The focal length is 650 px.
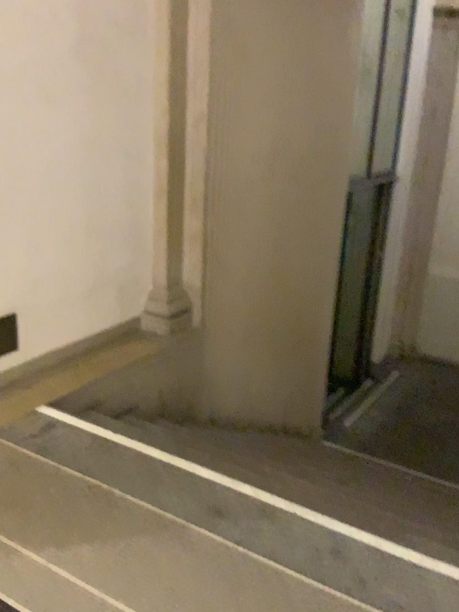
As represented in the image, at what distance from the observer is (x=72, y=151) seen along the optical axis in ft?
11.2

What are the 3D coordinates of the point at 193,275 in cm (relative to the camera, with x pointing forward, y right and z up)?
(424, -24, 21)

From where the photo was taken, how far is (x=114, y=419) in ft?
11.7

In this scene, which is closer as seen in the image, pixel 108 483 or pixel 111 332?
pixel 108 483

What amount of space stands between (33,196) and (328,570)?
7.32ft

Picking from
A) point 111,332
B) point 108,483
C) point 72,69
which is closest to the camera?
point 108,483

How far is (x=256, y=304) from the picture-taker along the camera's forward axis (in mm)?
4936

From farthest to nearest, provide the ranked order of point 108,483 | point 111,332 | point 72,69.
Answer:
point 111,332
point 72,69
point 108,483

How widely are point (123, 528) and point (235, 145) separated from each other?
2.72 meters

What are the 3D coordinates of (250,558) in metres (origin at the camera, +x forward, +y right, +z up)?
(2.19, 0.07, -0.86)

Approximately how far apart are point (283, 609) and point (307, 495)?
944 millimetres

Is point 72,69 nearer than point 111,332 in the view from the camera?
Yes

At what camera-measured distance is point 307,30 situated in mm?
4818

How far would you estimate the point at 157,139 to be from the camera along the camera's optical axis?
3.93 meters

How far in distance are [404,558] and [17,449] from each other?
1.61 meters

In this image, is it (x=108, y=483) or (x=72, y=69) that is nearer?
(x=108, y=483)

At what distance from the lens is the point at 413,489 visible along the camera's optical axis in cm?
406

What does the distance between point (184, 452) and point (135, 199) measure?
1703 mm

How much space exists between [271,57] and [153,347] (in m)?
2.14

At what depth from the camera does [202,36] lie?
148 inches

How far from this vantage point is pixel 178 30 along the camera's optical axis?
3773 mm

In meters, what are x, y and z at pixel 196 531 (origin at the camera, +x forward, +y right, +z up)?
(2.31, -0.12, -0.81)

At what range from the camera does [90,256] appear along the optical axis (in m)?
3.71
